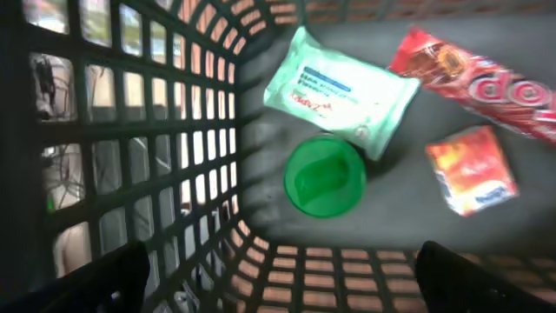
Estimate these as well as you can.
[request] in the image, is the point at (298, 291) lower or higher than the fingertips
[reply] Lower
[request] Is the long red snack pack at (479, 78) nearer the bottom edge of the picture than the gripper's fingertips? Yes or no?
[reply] No
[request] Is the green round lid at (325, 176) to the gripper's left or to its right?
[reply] Right
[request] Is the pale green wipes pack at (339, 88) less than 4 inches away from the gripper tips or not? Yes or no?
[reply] No
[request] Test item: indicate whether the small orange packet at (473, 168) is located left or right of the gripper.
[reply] Right
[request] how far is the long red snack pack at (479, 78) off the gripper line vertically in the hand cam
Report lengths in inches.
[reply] Up: 0.9 inches
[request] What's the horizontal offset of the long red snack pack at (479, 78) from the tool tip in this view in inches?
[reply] Right: 7.3 inches
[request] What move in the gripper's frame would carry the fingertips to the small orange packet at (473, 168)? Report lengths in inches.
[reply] Right: 7.0 inches, down: 2.0 inches and forward: 6.2 inches
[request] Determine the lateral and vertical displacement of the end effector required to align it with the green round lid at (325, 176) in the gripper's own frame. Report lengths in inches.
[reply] Right: 1.4 inches and down: 1.6 inches
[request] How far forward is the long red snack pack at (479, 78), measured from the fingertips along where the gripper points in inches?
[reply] Approximately 7.7 inches
